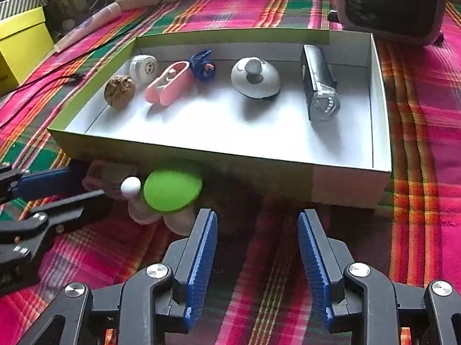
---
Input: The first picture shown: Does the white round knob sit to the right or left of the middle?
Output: left
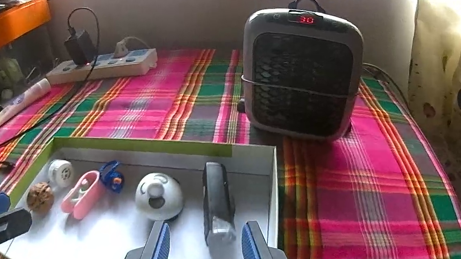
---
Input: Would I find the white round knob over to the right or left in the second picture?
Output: left
